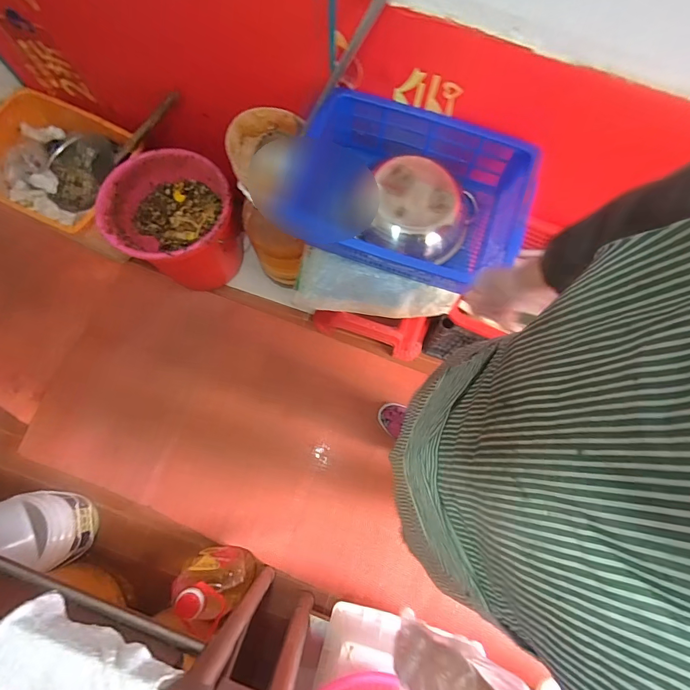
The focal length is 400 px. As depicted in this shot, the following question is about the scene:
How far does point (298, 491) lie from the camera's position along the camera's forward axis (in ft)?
4.256

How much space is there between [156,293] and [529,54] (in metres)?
1.348

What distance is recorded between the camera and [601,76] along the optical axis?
701 mm

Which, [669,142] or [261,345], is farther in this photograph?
[261,345]

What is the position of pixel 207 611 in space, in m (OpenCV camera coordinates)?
(-0.341, 0.659, 0.977)

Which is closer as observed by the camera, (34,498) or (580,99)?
(580,99)

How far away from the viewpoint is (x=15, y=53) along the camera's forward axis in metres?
1.233

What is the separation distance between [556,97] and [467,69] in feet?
0.588

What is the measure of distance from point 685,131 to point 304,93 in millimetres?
826

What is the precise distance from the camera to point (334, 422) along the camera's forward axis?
135.7cm

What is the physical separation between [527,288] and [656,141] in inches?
19.18

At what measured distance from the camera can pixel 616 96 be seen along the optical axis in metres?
0.723

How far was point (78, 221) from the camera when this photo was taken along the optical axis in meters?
1.305

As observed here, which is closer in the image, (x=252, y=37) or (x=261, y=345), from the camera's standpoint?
(x=252, y=37)

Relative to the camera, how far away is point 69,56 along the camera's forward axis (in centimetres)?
117.4

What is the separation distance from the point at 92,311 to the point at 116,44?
2.885 ft

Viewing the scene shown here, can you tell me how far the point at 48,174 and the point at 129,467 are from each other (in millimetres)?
1085

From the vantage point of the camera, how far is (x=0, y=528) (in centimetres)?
98.5

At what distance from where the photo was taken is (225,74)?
3.379ft

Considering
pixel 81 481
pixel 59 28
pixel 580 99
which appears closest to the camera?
pixel 580 99

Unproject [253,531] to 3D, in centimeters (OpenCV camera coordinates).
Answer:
(-29.0, 59.1, 125.1)

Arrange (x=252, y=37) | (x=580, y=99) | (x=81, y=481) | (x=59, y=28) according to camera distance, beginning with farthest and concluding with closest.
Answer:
(x=81, y=481), (x=59, y=28), (x=252, y=37), (x=580, y=99)

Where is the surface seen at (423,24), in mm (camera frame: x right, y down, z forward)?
(143, -585, 721)
